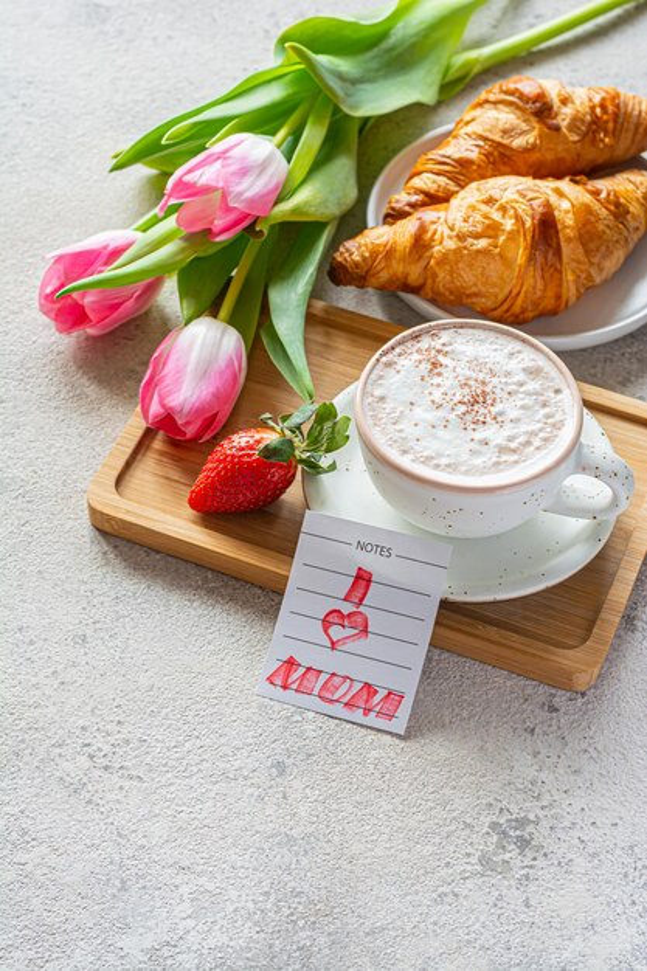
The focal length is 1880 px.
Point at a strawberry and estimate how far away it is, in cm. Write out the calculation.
Pixel: (267, 459)
Edge pixels: (190, 503), (346, 416)
Span in the image = √((346 − 190)² + (503 − 416)²) = 179 px
Actual span ≈ 8.2 cm
Distance = focal length × actual span / span in the image = 1880 × 8.2 / 179 = 86.1 cm
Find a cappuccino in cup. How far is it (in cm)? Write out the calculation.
Pixel: (480, 431)
Edge pixels: (359, 382), (629, 497)
Span in the image = √((629 − 359)² + (497 − 382)²) = 293 px
Actual span ≈ 12.9 cm
Distance = focal length × actual span / span in the image = 1880 × 12.9 / 293 = 82.8 cm
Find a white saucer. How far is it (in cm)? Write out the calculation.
Pixel: (470, 559)
Edge pixels: (303, 478), (582, 565)
Span in the image = √((582 − 303)² + (565 − 478)²) = 292 px
Actual span ≈ 13.4 cm
Distance = focal length × actual span / span in the image = 1880 × 13.4 / 292 = 86.3 cm
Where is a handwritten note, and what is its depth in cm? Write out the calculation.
Pixel: (356, 621)
Edge pixels: (331, 714), (380, 529)
Span in the image = √((380 − 331)² + (714 − 529)²) = 191 px
Actual span ≈ 8.7 cm
Distance = focal length × actual span / span in the image = 1880 × 8.7 / 191 = 85.6 cm
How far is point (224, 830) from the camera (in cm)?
80.8
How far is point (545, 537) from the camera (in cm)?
86.5
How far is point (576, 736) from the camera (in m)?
0.84
